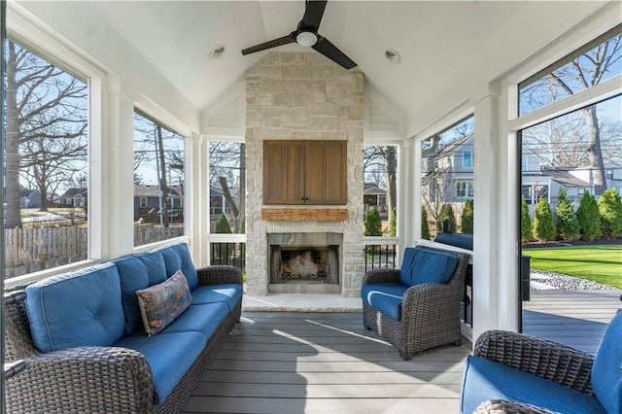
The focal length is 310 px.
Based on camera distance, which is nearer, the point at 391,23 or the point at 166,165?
the point at 391,23

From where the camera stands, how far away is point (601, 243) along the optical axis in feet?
6.33

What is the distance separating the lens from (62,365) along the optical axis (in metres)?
1.48

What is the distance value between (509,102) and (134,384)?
3246 mm

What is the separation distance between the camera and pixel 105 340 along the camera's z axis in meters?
1.87

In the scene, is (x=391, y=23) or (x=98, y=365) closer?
(x=98, y=365)

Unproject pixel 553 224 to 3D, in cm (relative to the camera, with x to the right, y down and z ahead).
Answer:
(184, 13, 234)

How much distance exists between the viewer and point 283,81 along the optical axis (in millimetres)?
4531

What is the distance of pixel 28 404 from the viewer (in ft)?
4.91

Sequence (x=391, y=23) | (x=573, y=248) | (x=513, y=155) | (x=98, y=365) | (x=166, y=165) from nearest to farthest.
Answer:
(x=98, y=365)
(x=573, y=248)
(x=513, y=155)
(x=391, y=23)
(x=166, y=165)

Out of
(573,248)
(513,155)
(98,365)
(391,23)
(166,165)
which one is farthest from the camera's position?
(166,165)

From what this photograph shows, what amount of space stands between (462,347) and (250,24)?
417 centimetres

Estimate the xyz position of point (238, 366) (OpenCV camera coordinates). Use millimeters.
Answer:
(-620, 1368, 2633)

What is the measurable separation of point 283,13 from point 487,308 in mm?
3762

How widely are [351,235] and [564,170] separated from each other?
2738 mm

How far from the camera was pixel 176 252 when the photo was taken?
3148mm

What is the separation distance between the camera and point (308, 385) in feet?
7.79

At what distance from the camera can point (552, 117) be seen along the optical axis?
221cm

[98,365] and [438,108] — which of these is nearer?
[98,365]

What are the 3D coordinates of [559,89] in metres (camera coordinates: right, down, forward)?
(1.73, -0.81, 2.14)

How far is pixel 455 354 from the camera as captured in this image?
2918 mm

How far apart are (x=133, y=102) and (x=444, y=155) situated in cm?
347

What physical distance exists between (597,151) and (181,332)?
2.96 m
